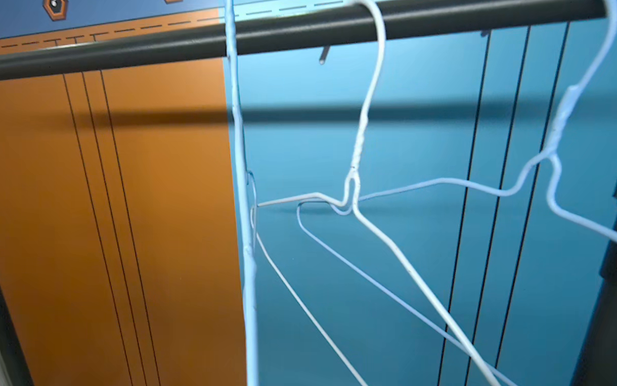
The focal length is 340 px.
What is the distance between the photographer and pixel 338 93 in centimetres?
47.6

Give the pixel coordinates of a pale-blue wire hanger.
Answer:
(251, 302)

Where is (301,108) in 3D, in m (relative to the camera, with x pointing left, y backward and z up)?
(0.014, -0.487, 0.106)

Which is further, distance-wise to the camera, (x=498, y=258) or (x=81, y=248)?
(x=81, y=248)

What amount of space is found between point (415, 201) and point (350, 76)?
0.179 metres

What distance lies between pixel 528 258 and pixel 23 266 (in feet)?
2.946

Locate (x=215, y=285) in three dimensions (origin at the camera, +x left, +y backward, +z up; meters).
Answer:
(0.166, -0.576, -0.152)

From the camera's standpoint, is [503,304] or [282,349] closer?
[503,304]

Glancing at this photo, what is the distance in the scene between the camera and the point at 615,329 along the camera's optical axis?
0.719 feet

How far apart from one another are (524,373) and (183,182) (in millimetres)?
583

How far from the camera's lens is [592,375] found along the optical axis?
228mm

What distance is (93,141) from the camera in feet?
1.768

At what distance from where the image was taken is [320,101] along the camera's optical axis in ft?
1.578

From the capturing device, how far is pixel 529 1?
0.625 feet

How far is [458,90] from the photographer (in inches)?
18.09

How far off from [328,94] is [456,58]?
0.494 ft

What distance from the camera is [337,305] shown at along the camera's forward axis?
1.820 ft

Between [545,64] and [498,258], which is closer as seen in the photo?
[545,64]
